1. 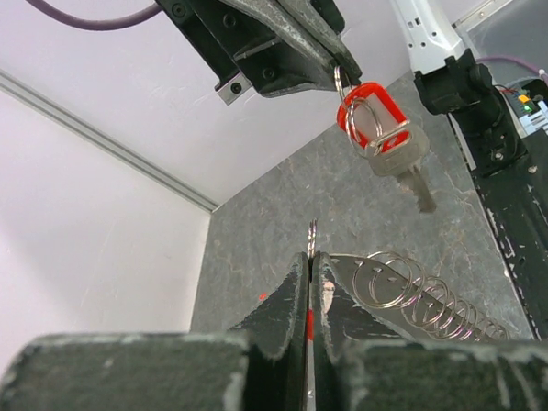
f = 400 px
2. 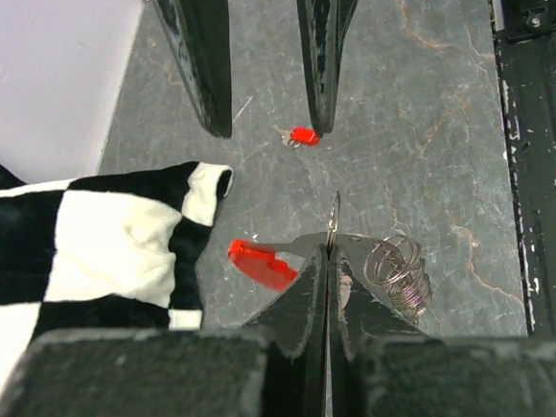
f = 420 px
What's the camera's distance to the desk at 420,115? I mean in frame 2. 20.1 inches
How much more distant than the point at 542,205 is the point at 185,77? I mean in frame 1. 17.9 inches
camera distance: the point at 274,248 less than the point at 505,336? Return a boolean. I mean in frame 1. false
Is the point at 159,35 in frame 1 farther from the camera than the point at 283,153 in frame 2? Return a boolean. true
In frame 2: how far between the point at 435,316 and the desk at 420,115 9.9 inches
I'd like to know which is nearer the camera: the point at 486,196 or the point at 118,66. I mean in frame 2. the point at 486,196
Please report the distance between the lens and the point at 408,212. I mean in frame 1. 24.6 inches
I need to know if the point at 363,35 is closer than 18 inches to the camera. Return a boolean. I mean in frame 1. false
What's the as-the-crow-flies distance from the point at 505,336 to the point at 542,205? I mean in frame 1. 6.8 inches
